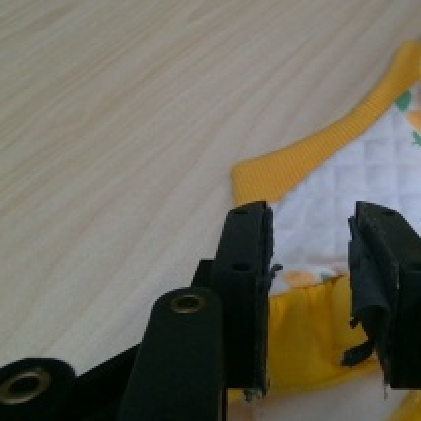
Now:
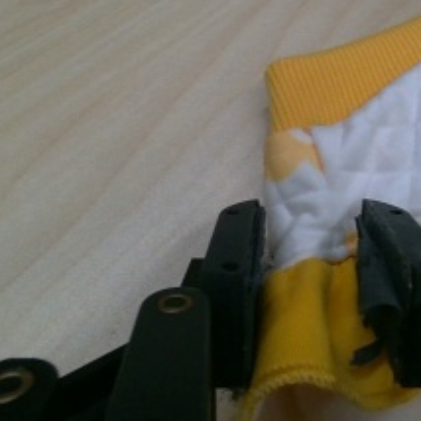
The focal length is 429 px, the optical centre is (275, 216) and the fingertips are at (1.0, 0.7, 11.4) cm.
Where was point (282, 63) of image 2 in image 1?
[244, 162]
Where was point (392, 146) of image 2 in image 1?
[319, 211]
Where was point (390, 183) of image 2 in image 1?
[320, 237]
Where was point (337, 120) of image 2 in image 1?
[277, 198]
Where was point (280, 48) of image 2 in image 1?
[244, 149]
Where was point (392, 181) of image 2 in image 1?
[322, 236]
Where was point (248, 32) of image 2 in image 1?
[220, 138]
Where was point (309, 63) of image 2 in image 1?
[263, 165]
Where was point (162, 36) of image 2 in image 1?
[156, 145]
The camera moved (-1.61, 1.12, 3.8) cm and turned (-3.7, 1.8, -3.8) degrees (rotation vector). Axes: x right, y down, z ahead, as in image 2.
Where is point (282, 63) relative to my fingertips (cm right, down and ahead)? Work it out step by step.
In image 1: (244, 162)
Lens distortion: small
Without the rotation = (244, 162) rotated by (3.7, -1.8, 3.8) degrees = (235, 131)
Shift in y = 131 − 63 = 68 px
Pixels from centre = 131 − 216 = -85 px
Depth = (focal length × move down − pixels from centre × move ahead) ÷ shift = (429 × 1.12 − (-85) × 3.8) ÷ 68 = (480.48 − (-323)) ÷ 68 = 803.48 ÷ 68 = 11.8 cm
Right of the camera = (x − centre x) × depth ÷ focal length = (282 − 275) × 11.8 ÷ 429 = 0.2 cm
Down from the camera = (y − centre y) × depth ÷ focal length = (63 − 216) × 11.8 ÷ 429 = -4.2 cm
From the fingertips = (right, down, depth) − fingertips = (0.2, -4.2, 11.8) − (1.0, 0.7, 11.4) = (-0.8, -4.9, 0.4) cm
Between the fingers? no
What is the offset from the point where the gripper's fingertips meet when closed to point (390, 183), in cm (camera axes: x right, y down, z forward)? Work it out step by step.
In image 1: (320, 237)
Lens distortion: small
Without the rotation = (320, 237) rotated by (3.7, -1.8, 3.8) degrees = (306, 212)
Shift in x = 306 − 390 = -84 px
Pixels from centre = 306 − 275 = 31 px
Depth = (focal length × move right − pixels from centre × move ahead) ÷ shift = (429 × (-1.61) − 31 × 3.8) ÷ (-84) = (-690.69 − 117.8) ÷ (-84) = -808.49 ÷ (-84) = 9.6 cm
Right of the camera = (x − centre x) × depth ÷ focal length = (390 − 275) × 9.6 ÷ 429 = 2.6 cm
Down from the camera = (y − centre y) × depth ÷ focal length = (183 − 216) × 9.6 ÷ 429 = -0.7 cm
From the fingertips = (right, down, depth) − fingertips = (2.6, -0.7, 9.6) − (1.0, 0.7, 11.4) = (1.6, -1.4, -1.8) cm
Between the fingers? no
